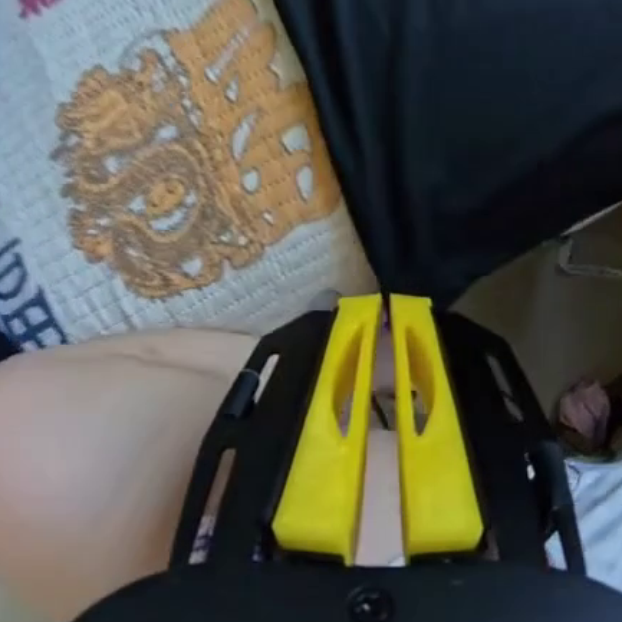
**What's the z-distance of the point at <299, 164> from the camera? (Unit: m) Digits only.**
0.228

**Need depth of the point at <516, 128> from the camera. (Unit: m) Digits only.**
0.224

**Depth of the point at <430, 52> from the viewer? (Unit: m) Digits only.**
0.209

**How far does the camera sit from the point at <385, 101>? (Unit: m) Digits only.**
0.218

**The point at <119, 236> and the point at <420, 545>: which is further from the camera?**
point at <119, 236>

